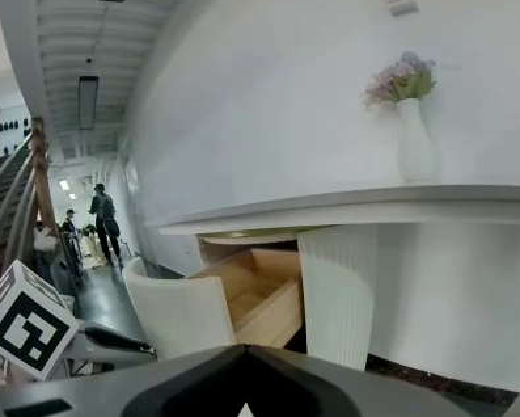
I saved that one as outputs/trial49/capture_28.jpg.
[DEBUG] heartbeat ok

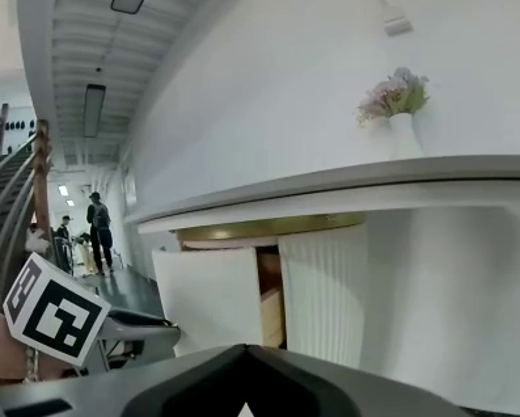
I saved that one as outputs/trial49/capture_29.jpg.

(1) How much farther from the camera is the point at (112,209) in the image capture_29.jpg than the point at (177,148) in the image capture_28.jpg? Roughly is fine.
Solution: 2.45 m
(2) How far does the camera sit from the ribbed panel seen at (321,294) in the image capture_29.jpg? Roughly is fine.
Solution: about 0.25 m
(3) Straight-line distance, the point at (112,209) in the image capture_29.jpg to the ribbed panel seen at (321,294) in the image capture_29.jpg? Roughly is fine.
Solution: about 5.15 m
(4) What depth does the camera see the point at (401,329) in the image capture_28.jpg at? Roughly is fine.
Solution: about 0.53 m
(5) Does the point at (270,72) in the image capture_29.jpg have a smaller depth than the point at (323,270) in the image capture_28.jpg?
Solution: no
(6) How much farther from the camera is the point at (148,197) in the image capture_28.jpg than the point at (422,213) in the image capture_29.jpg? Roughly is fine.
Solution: 1.87 m
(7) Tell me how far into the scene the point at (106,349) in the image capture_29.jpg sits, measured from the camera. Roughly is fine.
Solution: about 0.14 m
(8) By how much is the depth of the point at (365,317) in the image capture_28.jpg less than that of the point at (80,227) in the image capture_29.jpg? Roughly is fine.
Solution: 3.31 m
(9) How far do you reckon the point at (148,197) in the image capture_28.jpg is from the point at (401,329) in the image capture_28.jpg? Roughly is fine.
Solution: about 2.71 m
